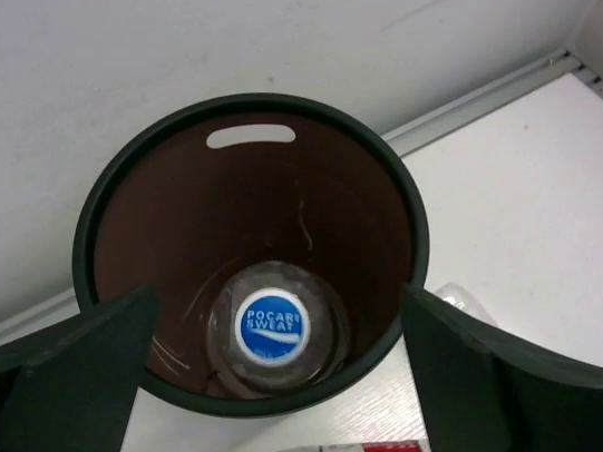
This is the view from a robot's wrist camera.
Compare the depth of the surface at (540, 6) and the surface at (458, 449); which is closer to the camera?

The surface at (458, 449)

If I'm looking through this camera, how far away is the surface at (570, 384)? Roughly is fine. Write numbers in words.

Sixty-one millimetres

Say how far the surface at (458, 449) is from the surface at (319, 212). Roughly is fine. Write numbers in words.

Two hundred sixty-nine millimetres

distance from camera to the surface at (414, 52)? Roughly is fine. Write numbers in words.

Five hundred fifteen millimetres

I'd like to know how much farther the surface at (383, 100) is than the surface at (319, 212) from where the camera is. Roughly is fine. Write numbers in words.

Two hundred millimetres

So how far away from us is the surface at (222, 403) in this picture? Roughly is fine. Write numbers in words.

Two hundred five millimetres

